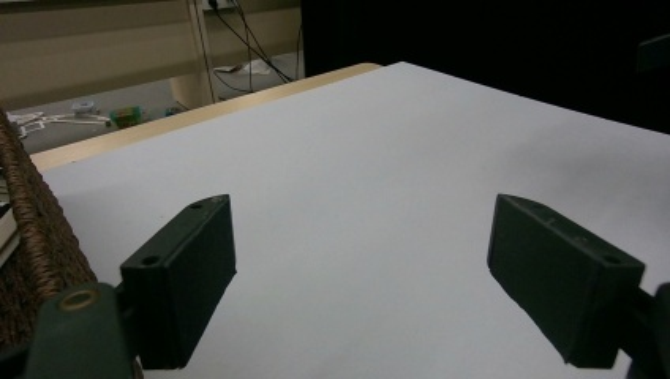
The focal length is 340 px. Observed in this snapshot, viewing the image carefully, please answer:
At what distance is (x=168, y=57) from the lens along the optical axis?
151.4cm

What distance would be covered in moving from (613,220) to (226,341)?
0.356 m

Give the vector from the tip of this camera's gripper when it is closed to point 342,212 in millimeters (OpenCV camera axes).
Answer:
(-3, 14, 211)

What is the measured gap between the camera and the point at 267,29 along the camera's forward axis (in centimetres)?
166.1

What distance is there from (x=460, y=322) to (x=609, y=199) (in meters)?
0.239

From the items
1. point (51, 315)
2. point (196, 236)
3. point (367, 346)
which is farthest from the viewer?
point (367, 346)

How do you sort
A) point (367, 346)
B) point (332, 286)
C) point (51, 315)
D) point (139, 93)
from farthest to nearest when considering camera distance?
point (139, 93)
point (332, 286)
point (367, 346)
point (51, 315)

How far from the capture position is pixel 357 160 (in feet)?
1.306

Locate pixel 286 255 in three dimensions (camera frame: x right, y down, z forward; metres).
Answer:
(-0.040, 0.053, 0.279)

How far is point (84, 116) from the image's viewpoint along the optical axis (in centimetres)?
191.8

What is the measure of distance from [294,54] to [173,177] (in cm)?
183.8

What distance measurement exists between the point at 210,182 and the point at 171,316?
308 mm

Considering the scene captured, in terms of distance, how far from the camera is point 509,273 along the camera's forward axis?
9.1cm

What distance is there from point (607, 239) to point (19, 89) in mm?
1786

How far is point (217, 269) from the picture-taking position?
0.086 m

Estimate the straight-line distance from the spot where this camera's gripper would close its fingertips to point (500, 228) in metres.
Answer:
0.041

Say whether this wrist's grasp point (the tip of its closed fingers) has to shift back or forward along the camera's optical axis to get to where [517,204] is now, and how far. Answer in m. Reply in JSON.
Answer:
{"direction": "back", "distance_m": 0.025}

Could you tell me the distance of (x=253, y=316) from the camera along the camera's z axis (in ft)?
0.768

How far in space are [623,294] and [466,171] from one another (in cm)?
33.5

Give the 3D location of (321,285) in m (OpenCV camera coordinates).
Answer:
(-0.010, 0.071, 0.256)

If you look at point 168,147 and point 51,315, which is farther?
point 168,147

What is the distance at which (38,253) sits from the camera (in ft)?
0.335

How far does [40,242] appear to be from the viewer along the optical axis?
0.107 meters

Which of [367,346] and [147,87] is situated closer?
[367,346]

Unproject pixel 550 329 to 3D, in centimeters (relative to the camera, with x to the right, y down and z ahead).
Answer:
(4.9, 3.2, 7.7)

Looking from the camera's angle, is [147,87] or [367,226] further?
[147,87]

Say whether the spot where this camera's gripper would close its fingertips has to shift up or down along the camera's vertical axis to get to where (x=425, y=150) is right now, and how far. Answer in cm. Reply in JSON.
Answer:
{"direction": "up", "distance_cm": 5.5}
